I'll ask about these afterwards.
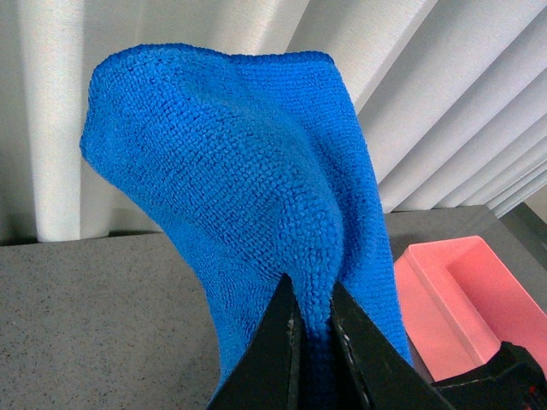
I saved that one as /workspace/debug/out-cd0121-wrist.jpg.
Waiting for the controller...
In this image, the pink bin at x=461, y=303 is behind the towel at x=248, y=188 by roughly 62 cm.
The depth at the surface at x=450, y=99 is 49 cm.
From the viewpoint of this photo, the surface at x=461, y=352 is 50 cm away.
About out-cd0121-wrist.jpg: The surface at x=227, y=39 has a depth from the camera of 33 cm.
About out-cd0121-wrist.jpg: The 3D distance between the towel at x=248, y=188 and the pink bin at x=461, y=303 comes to 76 cm.
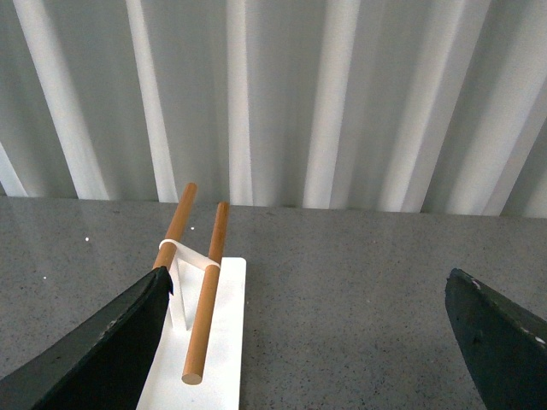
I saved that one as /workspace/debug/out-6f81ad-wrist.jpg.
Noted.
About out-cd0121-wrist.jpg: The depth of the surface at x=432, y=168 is 66 cm.
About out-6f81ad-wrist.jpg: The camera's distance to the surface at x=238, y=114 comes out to 57 cm.
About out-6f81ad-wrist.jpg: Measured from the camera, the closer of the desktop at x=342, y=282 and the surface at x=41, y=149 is the desktop at x=342, y=282.
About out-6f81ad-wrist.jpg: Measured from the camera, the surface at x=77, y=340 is 7 cm away.
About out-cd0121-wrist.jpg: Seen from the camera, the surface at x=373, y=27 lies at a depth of 36 cm.
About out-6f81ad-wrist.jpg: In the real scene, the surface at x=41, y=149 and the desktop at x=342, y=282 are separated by 61 cm, point to point.
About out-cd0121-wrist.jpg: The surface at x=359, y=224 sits 12 cm from the camera.
